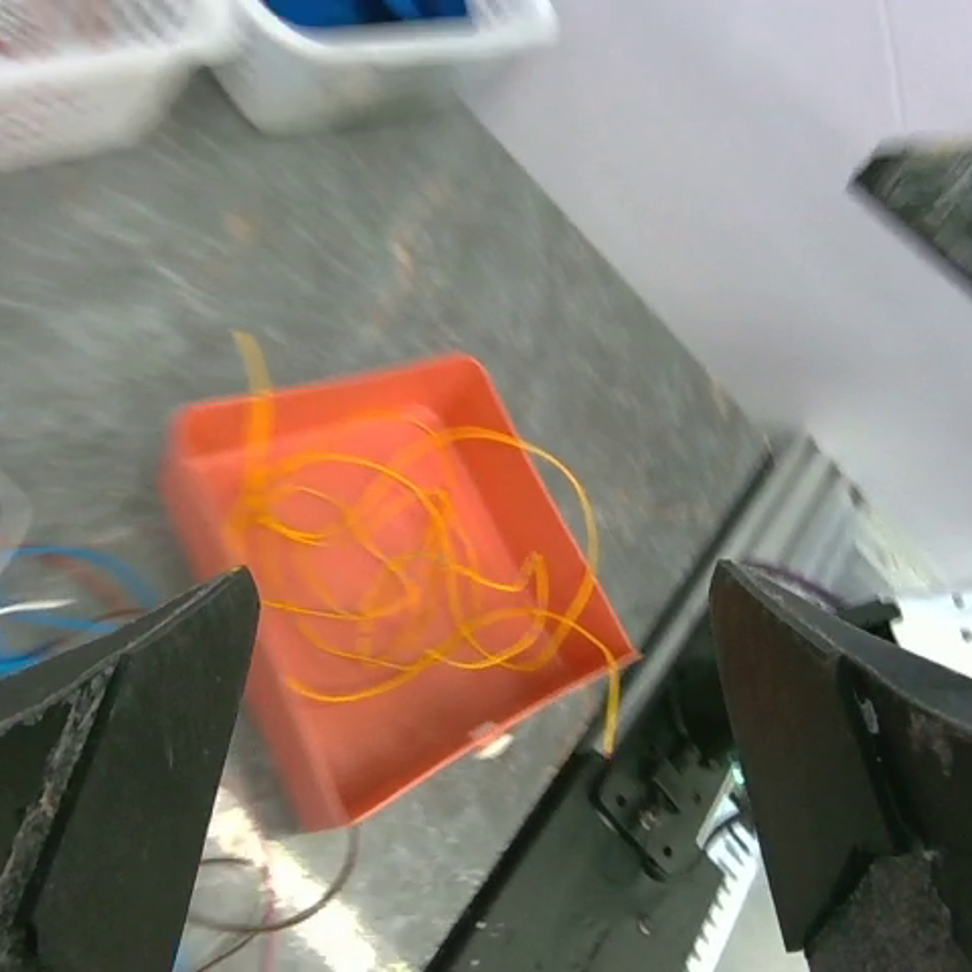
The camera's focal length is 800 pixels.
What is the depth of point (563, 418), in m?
0.57
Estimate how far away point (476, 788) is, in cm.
42.2
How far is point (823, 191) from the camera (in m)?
0.58
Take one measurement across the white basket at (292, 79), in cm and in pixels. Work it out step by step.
True size ≈ 19.5 cm
Edge pixels: (219, 66), (497, 66)
Size in the image = 497 - 219 = 278 px
